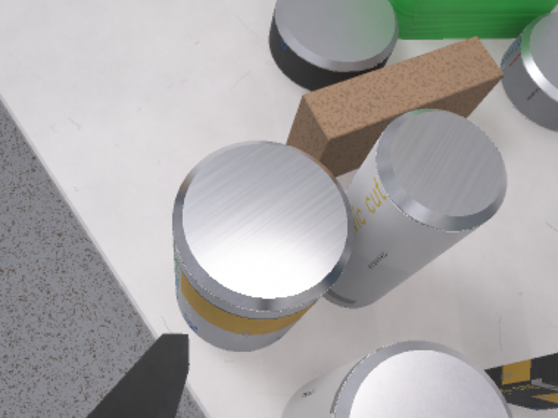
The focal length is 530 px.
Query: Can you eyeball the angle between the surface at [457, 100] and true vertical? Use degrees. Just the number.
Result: 0
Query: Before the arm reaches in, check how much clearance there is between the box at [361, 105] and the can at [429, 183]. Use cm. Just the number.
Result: 3.0
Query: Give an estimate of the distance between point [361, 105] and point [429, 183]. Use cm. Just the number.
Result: 11.1
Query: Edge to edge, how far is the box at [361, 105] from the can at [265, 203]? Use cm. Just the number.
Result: 4.1
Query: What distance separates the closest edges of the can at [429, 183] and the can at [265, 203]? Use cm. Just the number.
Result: 0.4
